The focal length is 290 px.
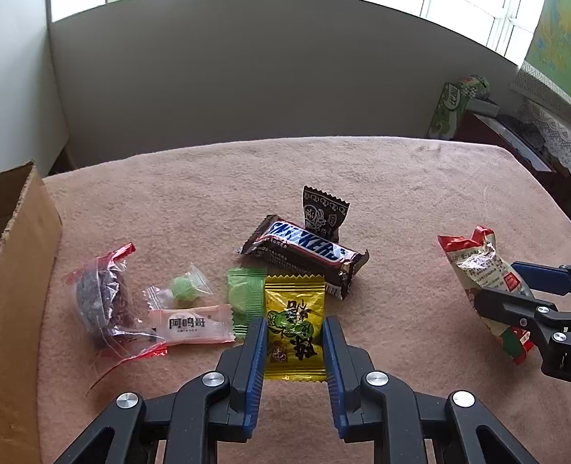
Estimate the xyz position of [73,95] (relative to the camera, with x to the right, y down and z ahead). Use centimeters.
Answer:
(-50.8, -33.7, 49.2)

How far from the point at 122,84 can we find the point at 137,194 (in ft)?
1.683

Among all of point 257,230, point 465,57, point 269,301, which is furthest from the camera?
point 465,57

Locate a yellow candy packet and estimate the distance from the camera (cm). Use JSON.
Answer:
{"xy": [296, 326], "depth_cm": 11.7}

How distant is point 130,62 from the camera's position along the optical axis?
19.71 inches

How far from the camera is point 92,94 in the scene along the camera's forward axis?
0.513 metres

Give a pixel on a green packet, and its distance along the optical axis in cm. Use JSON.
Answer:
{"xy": [247, 298], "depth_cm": 16.1}

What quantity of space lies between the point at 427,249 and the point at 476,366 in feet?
0.325

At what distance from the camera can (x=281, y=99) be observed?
69.0cm

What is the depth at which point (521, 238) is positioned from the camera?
23.1 centimetres

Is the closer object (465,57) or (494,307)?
(494,307)

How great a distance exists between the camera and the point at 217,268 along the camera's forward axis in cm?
17.7

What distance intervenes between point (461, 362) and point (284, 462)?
0.120 metres

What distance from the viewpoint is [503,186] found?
0.301m

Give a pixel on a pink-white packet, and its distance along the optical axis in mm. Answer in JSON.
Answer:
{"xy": [191, 324], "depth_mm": 144}

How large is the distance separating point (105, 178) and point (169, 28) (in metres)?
0.476

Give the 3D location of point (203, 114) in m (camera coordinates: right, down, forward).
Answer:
(-0.205, -0.297, 0.660)

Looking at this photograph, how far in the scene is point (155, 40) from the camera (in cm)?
48.6

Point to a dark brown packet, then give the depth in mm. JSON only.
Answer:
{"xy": [324, 216], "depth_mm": 170}

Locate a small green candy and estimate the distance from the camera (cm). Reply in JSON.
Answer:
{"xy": [184, 289], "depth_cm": 15.2}

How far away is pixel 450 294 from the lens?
6.99 inches

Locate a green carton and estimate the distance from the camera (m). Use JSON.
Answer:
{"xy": [454, 109], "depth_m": 0.748}

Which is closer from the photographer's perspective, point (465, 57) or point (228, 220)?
point (228, 220)
